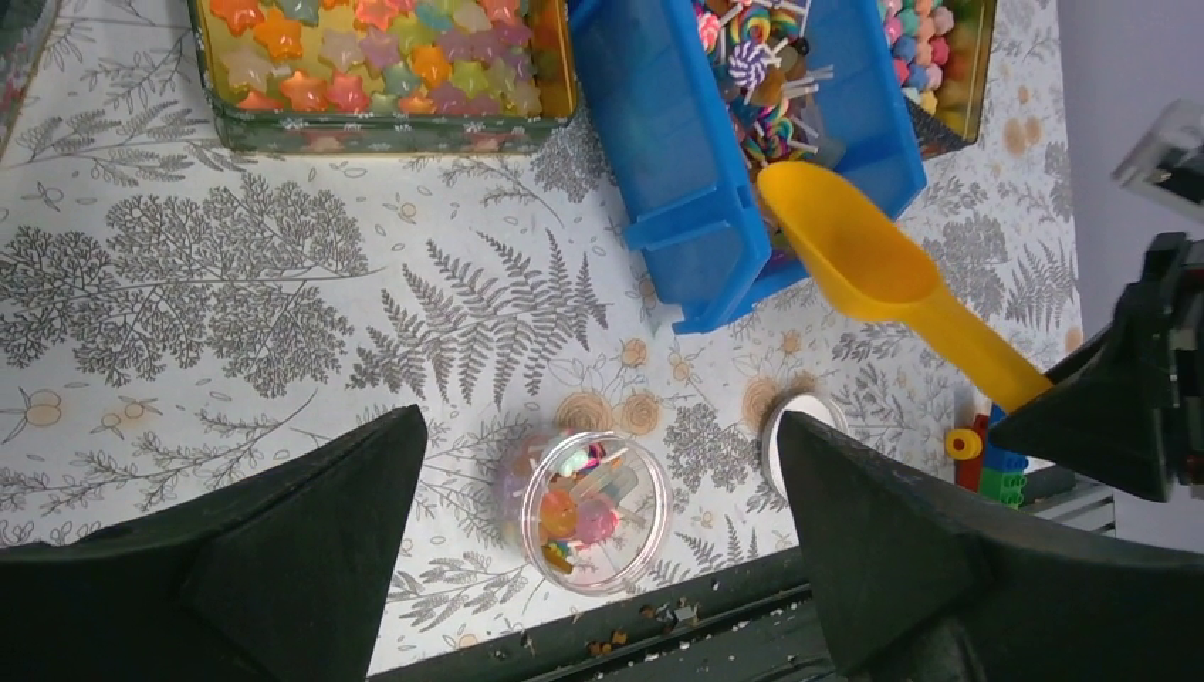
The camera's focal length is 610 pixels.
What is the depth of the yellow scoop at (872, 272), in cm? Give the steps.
Physical size ≈ 18.6 cm
Edges: (768, 168), (1011, 411)
Apparent size = √((1011 - 768)² + (411 - 168)²) = 344 px
Depth = focal length · physical size / apparent size = 610 · 18.6 / 344 = 33.0 cm
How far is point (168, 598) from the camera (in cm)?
6.4
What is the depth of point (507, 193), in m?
0.36
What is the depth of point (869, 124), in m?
0.38
